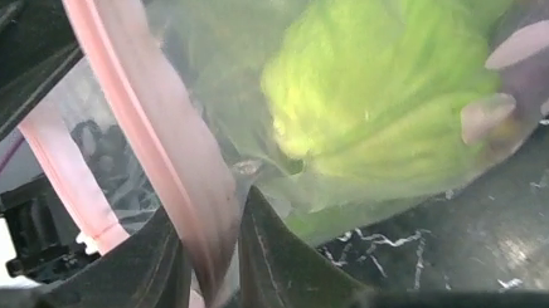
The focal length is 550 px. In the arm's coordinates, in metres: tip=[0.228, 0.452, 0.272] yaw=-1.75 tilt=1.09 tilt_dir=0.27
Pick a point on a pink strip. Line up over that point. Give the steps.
Pink strip: pixel (192, 148)
Where the gripper would land: (469, 169)
Offset right in the picture ≈ 0.016 m (as if seen from straight overhead; perspective puts the point's pixel left of the landing spot)
Offset up in the picture ≈ 0.012 m
Picture right, in the arm's axes = (cos(yaw), sin(yaw)) = (cos(-1.75), sin(-1.75)) = (-0.178, -0.984)
Picture up, in the arm's axes = (-sin(yaw), cos(yaw)) = (0.984, -0.178)
Move = offset right · picture right + offset up · picture up = 0.016 · (-0.178, -0.984) + 0.012 · (0.984, -0.178) = (0.009, -0.018) m
Target = tip + move = (0.228, 0.452) + (0.009, -0.018) = (0.237, 0.434) m
Distance to move = √(0.009² + (-0.018)²) = 0.02012 m
Lined up before moving (within 0.02 m)? 0.02012 ≥ 0.02, so no
